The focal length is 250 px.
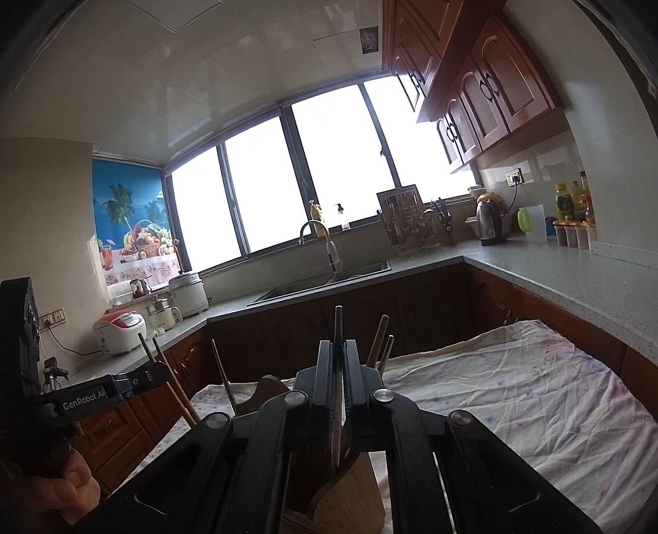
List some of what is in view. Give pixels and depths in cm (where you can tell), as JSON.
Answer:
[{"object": "thin dark utensil", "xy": [337, 328]}, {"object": "bamboo holder", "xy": [353, 493], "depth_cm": 12.8}]

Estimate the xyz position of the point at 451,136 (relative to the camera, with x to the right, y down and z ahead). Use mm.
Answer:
(726, -902, 1255)

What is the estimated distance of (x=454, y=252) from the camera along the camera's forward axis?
1189 mm

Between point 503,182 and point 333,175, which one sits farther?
point 333,175

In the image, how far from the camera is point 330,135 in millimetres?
1774

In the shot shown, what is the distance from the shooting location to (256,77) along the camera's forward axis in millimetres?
1296

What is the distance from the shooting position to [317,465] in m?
0.167

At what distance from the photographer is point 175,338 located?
3.537ft

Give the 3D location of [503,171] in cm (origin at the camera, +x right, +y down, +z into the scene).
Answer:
(109.2, -71.2, 124.7)

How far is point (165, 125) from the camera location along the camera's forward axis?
1378 mm

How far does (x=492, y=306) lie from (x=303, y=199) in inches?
60.19

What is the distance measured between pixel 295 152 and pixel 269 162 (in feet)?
0.788

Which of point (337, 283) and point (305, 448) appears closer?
point (305, 448)

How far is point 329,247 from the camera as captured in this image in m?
1.595

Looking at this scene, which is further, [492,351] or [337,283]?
[337,283]

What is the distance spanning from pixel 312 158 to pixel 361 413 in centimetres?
204.1

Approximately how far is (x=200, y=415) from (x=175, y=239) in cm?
214.1

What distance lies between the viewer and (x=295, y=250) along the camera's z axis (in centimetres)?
179.0
